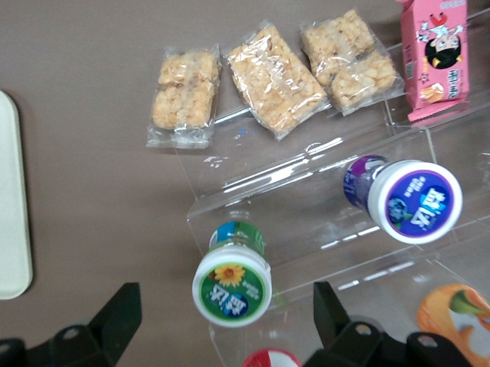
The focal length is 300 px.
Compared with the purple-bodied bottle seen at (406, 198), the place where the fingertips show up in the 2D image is lower.
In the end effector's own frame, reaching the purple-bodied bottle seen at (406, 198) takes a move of 110 mm right, 39 mm up and 39 mm forward.
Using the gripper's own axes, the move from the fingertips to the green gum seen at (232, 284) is 1 mm left, 20 mm down and 41 mm forward.
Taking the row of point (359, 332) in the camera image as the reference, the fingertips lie above it.
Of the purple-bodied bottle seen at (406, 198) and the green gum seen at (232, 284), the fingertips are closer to the green gum.
